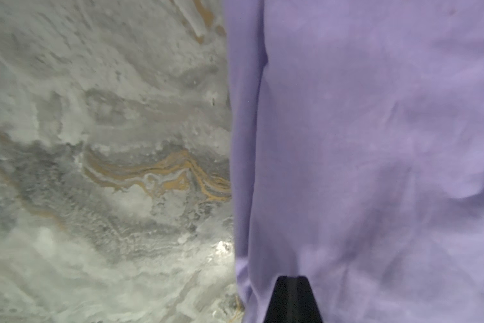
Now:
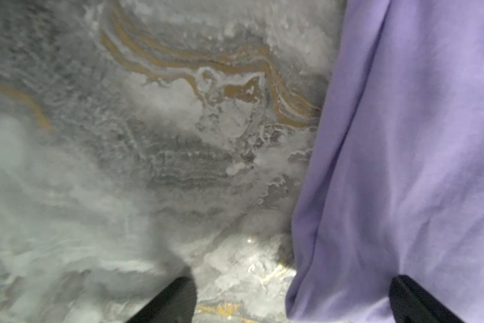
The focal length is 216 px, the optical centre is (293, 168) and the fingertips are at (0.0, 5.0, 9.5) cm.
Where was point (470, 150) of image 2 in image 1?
[369, 199]
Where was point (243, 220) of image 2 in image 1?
[199, 275]
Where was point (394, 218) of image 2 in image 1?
[313, 267]
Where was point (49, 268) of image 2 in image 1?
[78, 320]
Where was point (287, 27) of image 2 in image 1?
[197, 133]
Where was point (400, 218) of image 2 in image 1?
[320, 266]
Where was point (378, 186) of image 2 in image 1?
[287, 241]
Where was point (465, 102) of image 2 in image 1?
[343, 163]
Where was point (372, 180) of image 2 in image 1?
[280, 237]
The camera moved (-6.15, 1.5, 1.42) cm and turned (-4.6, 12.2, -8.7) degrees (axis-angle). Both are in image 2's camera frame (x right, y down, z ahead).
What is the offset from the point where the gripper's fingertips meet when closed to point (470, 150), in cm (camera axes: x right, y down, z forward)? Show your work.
Same point in image 1: (369, 199)
Lens distortion: small
With the camera's turn undone = (369, 199) rotated by (4.6, -12.2, 8.7) degrees = (316, 188)
Disparity in x = 316 - 470 = -154 px
Pixels from centre = 316 - 293 = 23 px
Depth = (focal length × move right - pixels from centre × move ahead) / disparity = (216 × (-6.15) - 23 × 1.42) / (-154) = (-1328.4 - 32.66) / (-154) = -1361.06 / (-154) = 8.8 cm
Right of the camera = (x - centre x) × depth / focal length = (470 - 293) × 8.8 / 216 = 7.2 cm
Down from the camera = (y - centre y) × depth / focal length = (150 - 168) × 8.8 / 216 = -0.7 cm
From the fingertips = (right, down, depth) - fingertips = (7.2, -0.7, 8.8) - (0.0, 5.0, 9.5) = (7.2, -5.7, -0.7) cm
Would closing now pinch that exact spot? no
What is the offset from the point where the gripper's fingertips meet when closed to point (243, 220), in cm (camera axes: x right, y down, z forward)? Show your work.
Same point in image 1: (199, 275)
Lens distortion: small
With the camera's turn undone = (199, 275) rotated by (4.6, -12.2, 8.7) degrees = (126, 246)
Disparity in x = 126 - 243 = -117 px
Pixels from centre = 126 - 293 = -167 px
Depth = (focal length × move right - pixels from centre × move ahead) / disparity = (216 × (-6.15) - (-167) × 1.42) / (-117) = (-1328.4 - (-237.14)) / (-117) = -1091.26 / (-117) = 9.3 cm
Right of the camera = (x - centre x) × depth / focal length = (243 - 293) × 9.3 / 216 = -2.2 cm
Down from the camera = (y - centre y) × depth / focal length = (220 - 168) × 9.3 / 216 = 2.2 cm
From the fingertips = (right, down, depth) - fingertips = (-2.2, 2.2, 9.3) - (0.0, 5.0, 9.5) = (-2.2, -2.8, -0.2) cm
Would closing now pinch that exact spot? no
